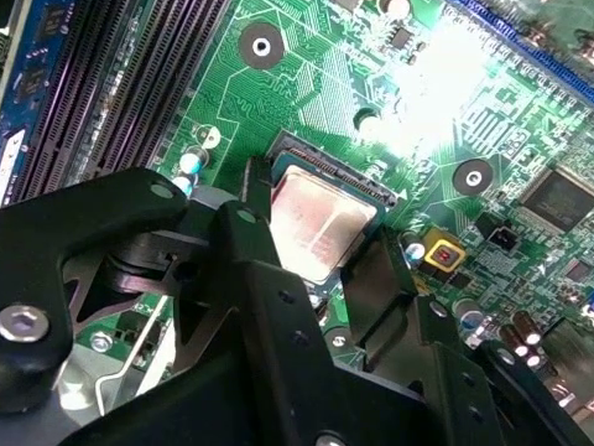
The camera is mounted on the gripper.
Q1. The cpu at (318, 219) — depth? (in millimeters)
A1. 151 mm

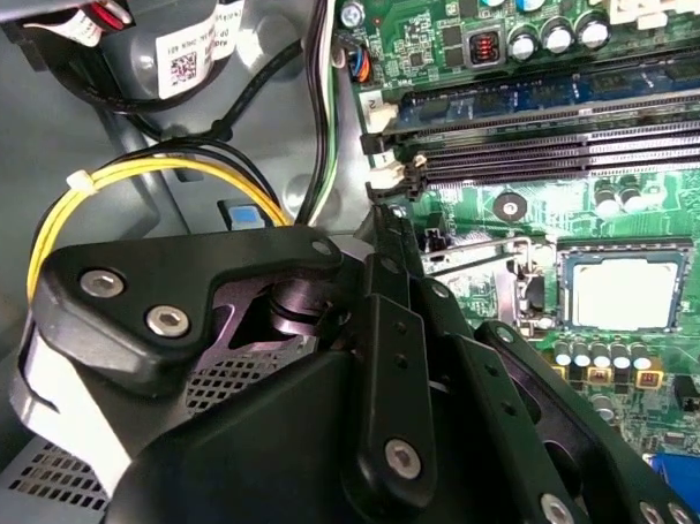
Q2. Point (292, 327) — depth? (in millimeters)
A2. 111 mm

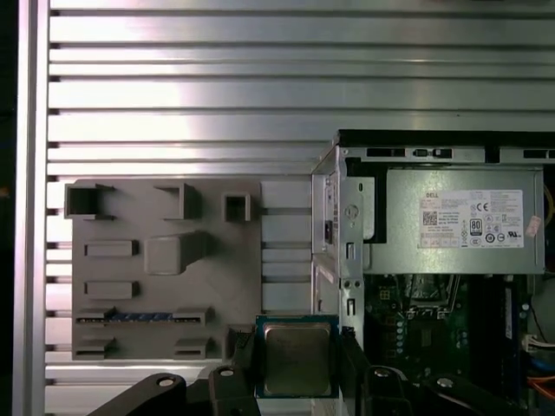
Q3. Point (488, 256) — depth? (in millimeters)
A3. 248 mm

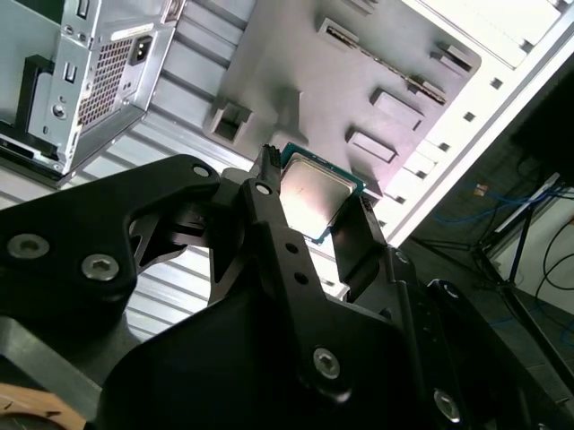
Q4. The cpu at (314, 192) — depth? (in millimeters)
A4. 146 mm

